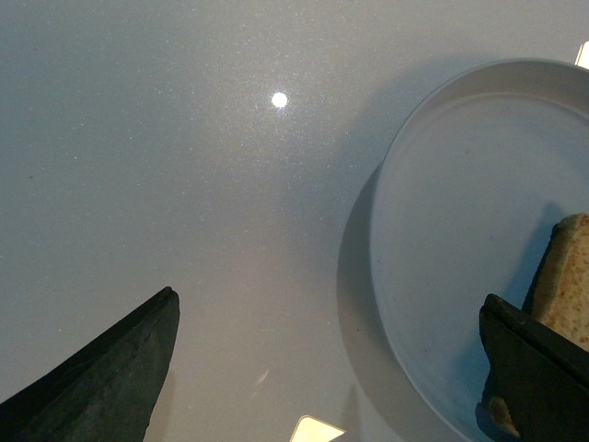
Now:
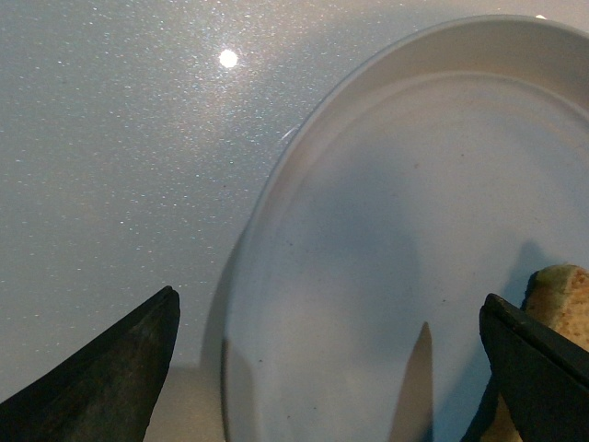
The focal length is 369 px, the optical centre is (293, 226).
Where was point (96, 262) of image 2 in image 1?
[274, 211]
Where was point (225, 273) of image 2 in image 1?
[348, 217]
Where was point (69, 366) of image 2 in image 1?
on the gripper
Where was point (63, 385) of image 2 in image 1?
on the gripper
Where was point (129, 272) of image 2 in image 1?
[292, 216]
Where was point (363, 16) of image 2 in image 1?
[424, 64]
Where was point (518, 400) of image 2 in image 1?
on the gripper
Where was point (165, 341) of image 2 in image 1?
on the gripper
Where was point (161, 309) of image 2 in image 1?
on the gripper
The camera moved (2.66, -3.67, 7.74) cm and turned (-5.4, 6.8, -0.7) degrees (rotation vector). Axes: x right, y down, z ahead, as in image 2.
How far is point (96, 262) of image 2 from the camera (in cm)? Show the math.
Same point in image 1: (274, 211)
Lens distortion: small
Without the rotation = (274, 211) rotated by (5.4, -6.8, 0.7) degrees = (230, 175)
Parallax in x = 230 − 96 = 134 px
Pixels from centre = 230 − 293 = -63 px
Depth = (focal length × move right − pixels from centre × move ahead) ÷ parallax = (369 × 2.66 − (-63) × 7.74) ÷ 134 = (981.54 − (-487.62)) ÷ 134 = 1469.16 ÷ 134 = 11.0 cm
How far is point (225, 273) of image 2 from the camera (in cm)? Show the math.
Same point in image 1: (348, 217)
Lens distortion: small
Without the rotation = (348, 217) rotated by (5.4, -6.8, 0.7) degrees = (304, 183)
Parallax in y = 183 − 273 = -90 px
Pixels from centre = 183 − 226 = -43 px
Depth = (focal length × move down − pixels from centre × move ahead) ÷ parallax = (369 × (-3.67) − (-43) × 7.74) ÷ (-90) = (-1354.23 − (-332.82)) ÷ (-90) = -1021.41 ÷ (-90) = 11.3 cm
